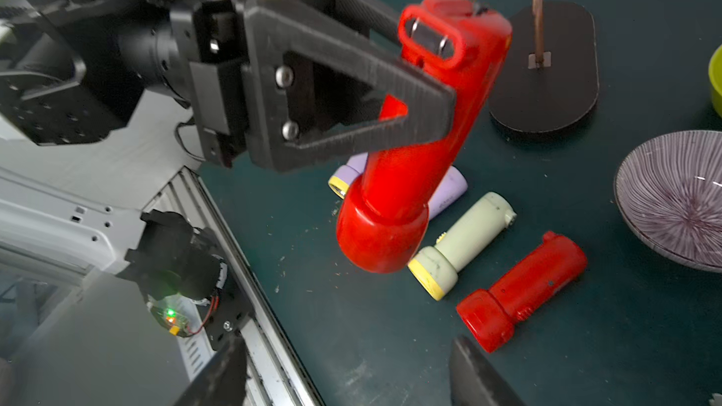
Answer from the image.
fingertip plane to the plug seen at (427, 38) - 0.057 meters.
up-down alignment to the plug seen at (427, 38), tool frame - Up by 0.073 meters.
the plug seen at (427, 38) left/right from fingers - Right by 0.028 meters.
